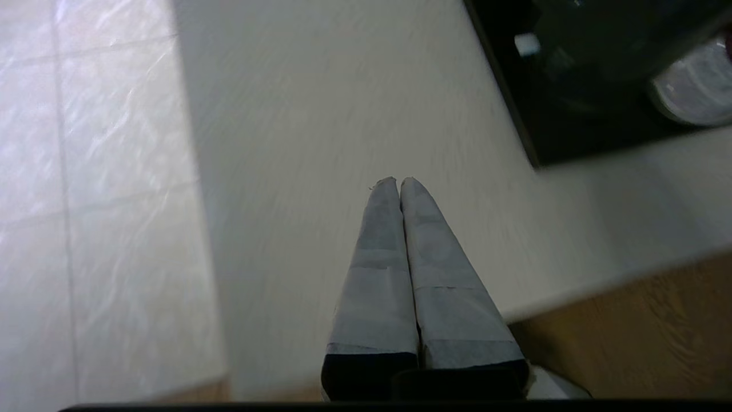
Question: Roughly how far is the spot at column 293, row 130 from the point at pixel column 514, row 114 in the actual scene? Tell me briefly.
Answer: It's about 221 millimetres.

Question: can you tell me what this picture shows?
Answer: a blurry view from above of a gripper with two pale, wrapped fingers over a plain light surface, with a dark object at the top right, tiles on the left and some brown wood-look surface at the lower right.

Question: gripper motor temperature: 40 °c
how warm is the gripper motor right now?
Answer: the gripper motor is at 40 °c.

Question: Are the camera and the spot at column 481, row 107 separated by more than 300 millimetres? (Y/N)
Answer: Y

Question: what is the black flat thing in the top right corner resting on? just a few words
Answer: a pale, plain surface

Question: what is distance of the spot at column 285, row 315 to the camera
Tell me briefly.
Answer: 309 millimetres from the camera.

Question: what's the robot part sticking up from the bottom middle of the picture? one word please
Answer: gripper

